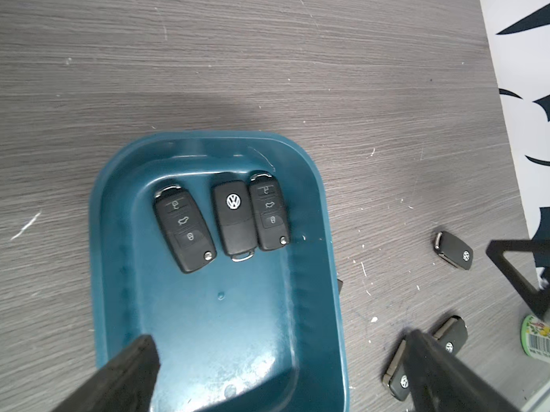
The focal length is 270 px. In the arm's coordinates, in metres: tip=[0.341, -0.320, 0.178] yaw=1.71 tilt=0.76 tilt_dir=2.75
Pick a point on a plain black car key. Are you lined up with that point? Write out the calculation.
Plain black car key: pixel (230, 194)
Spot straight below the gripper: (201, 290)
Offset right in the image ≈ 0.019 m
Offset up in the image ≈ 0.078 m
Image right, in the arm's axes = (cos(yaw), sin(yaw)) = (cos(1.71), sin(1.71)) = (-0.139, 0.990)
Image up, in the arm's axes = (-sin(yaw), cos(yaw)) = (-0.990, -0.139)
Move = offset right × image right + offset up × image up = 0.019 × (-0.139, 0.990) + 0.078 × (-0.990, -0.139) = (-0.080, 0.008) m
New position = tip + move = (0.341, -0.320) + (-0.080, 0.008) = (0.261, -0.312) m
Distance to move = √((-0.080)² + 0.008²) = 0.080 m
Lined up (within 0.02 m)? 0.080 ≥ 0.02, so no
